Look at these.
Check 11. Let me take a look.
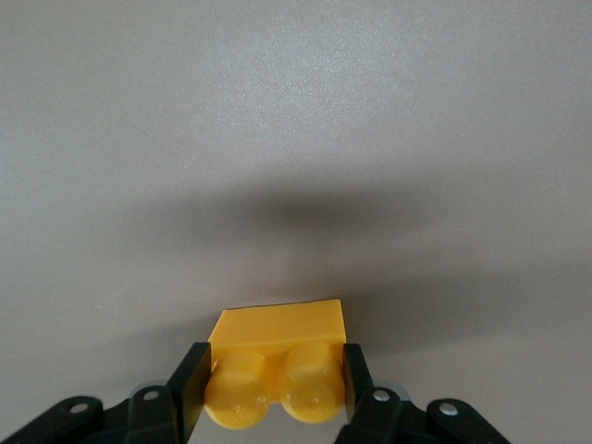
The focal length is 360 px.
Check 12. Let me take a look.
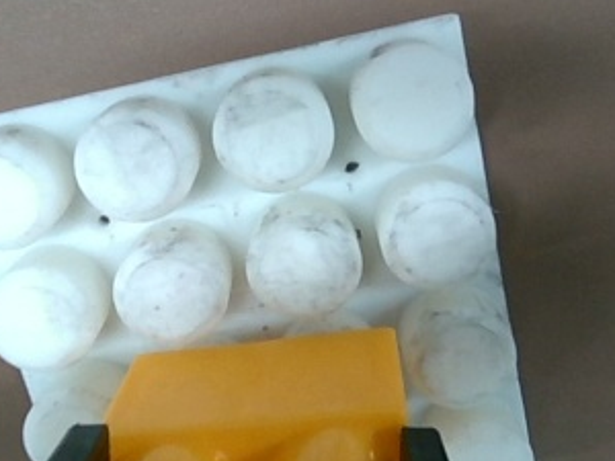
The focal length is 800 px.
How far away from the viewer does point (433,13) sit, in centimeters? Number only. 18.5
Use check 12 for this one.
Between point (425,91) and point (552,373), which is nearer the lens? point (425,91)
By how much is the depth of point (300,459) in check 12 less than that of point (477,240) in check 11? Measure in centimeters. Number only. 3.2
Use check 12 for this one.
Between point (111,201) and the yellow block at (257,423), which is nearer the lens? yellow block at (257,423)
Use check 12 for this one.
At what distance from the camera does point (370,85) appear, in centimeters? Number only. 17.1
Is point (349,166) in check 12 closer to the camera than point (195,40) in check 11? no
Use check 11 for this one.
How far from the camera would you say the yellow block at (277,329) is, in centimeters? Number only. 16.4
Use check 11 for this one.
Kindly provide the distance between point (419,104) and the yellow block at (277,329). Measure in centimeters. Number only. 12.3
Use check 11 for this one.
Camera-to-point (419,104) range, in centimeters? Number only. 16.5
